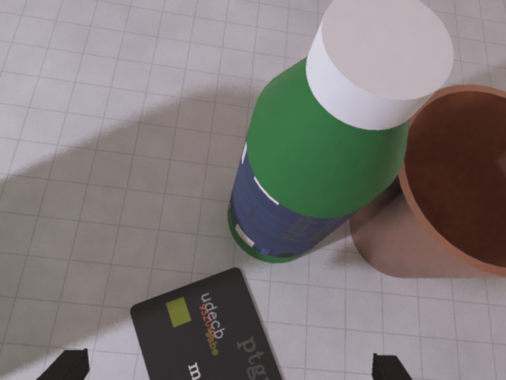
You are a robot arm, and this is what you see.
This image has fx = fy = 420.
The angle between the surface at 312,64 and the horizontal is 90 degrees.
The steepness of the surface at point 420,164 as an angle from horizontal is 81 degrees.
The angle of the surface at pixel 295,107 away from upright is 23 degrees.
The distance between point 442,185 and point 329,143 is 5.2 inches.
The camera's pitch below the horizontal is 68 degrees.
